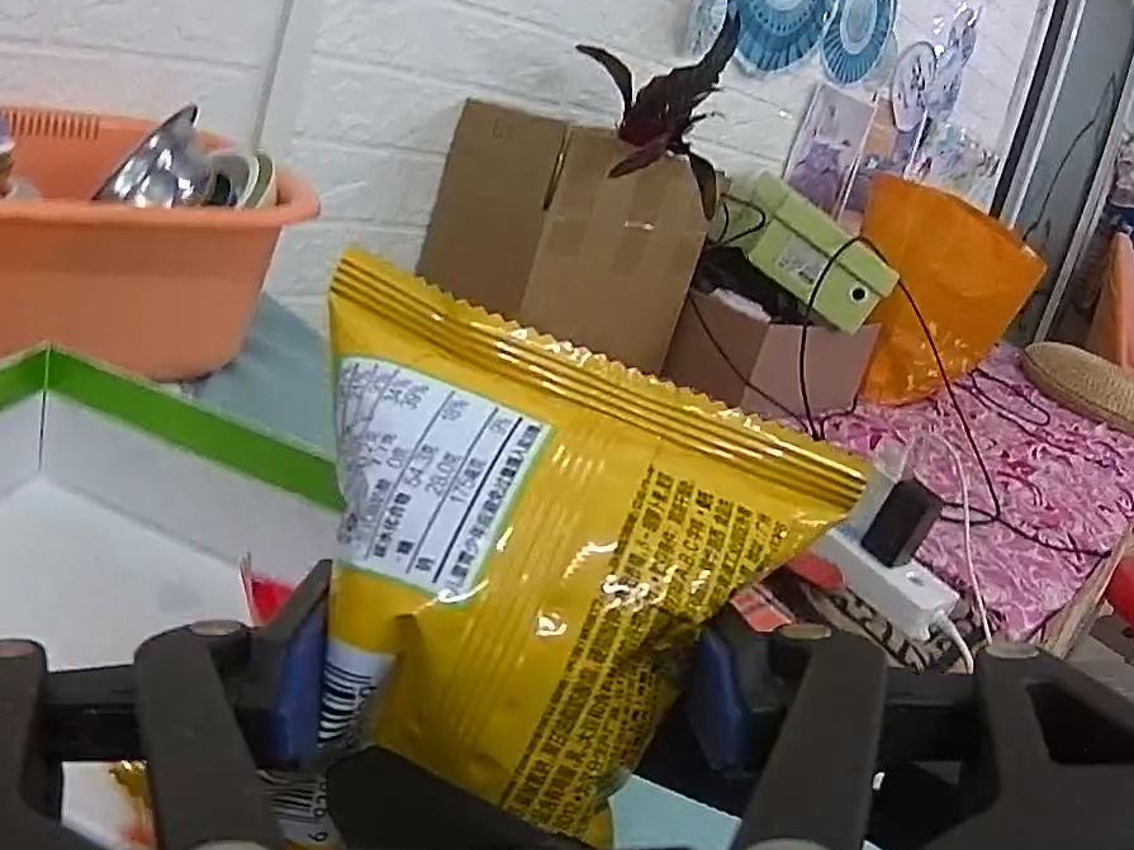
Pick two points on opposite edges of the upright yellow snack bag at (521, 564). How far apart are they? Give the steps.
Real span ≈ 6.1 cm
Edges: (435, 773), (607, 357)
Span in the image = sqrt((607 - 435)^2 + (773 - 357)^2) = 450 px
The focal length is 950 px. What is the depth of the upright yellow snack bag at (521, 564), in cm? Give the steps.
Distance = focal length * real span / span in the image = 950 * 6.1 / 450 = 12.9 cm
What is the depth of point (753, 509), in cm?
12.4
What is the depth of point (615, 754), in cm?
12.0
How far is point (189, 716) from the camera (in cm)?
8.0
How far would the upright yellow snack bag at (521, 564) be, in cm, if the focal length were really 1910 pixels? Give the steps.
Distance = focal length * real span / span in the image = 1910 * 6.1 / 450 = 25.9 cm
